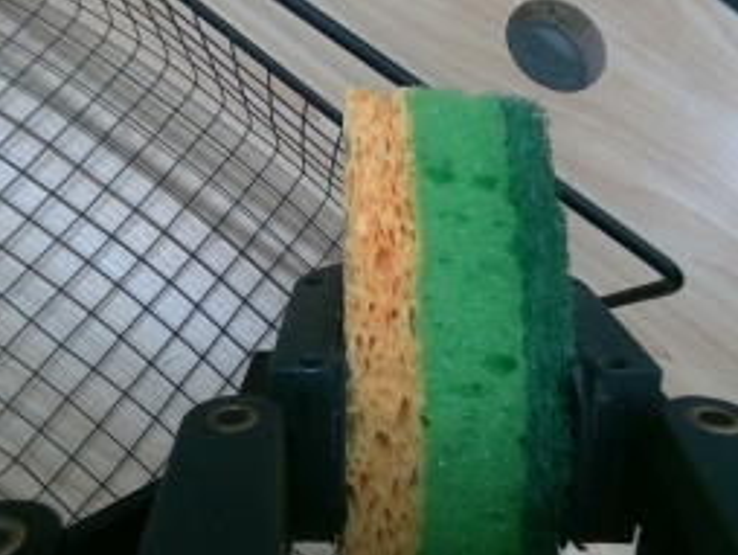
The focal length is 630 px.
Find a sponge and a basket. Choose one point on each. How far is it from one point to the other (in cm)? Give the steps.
Sponge: pixel (454, 323), depth ≈ 7.6 cm
Basket: pixel (36, 262), depth ≈ 21.8 cm
Gap across the image ≈ 12.8 cm
Depth gap = 21.8 - 7.6 = 14.2 cm
Straight-line distance = sqrt(gap across the image^2 + depth gap^2) = sqrt(12.8^2 + 14.2^2) = 19.1 cm
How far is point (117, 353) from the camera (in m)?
0.216
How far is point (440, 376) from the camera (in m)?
0.075
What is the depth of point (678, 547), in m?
0.065
